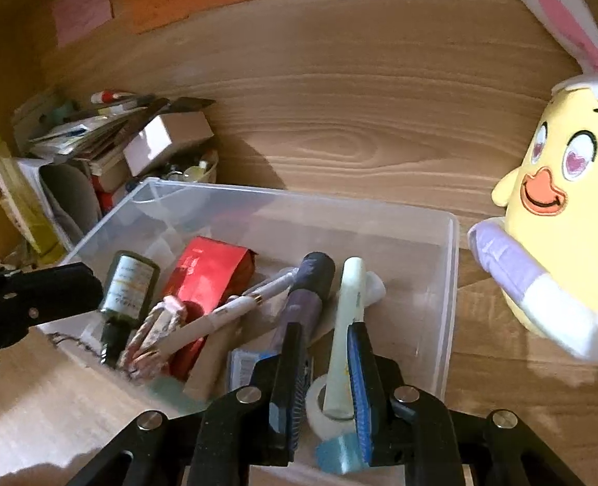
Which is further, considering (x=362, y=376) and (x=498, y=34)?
(x=498, y=34)

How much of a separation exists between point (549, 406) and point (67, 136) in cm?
48.4

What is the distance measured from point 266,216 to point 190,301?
0.085m

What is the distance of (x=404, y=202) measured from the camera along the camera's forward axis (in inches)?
12.16

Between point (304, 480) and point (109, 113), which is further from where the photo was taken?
point (109, 113)

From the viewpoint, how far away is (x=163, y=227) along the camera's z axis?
0.950 ft

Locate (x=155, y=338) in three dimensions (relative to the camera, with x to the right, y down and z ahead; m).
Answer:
(-0.103, 0.066, 0.205)

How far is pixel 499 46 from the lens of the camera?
17.9cm

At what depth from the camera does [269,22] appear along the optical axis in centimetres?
23.9

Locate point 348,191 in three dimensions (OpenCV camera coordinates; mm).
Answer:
(51, -54, 328)

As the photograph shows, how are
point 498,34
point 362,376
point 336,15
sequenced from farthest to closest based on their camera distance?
1. point 336,15
2. point 498,34
3. point 362,376

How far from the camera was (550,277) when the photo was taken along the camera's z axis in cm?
12.4

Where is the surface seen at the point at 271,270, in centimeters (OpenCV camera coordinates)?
(-2.3, 2.2, 26.6)

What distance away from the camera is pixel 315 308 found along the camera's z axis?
19.3 cm

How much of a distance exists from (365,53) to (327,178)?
13.6 cm

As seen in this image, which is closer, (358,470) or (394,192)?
(358,470)

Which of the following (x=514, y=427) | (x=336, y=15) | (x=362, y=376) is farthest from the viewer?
(x=336, y=15)

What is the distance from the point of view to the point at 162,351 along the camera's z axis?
17.8 centimetres

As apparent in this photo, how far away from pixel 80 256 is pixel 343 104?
25.6cm

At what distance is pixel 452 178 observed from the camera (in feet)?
0.898

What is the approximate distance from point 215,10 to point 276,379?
0.317 metres

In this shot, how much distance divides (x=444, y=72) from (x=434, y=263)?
0.157 m

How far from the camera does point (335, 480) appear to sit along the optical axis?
0.460ft
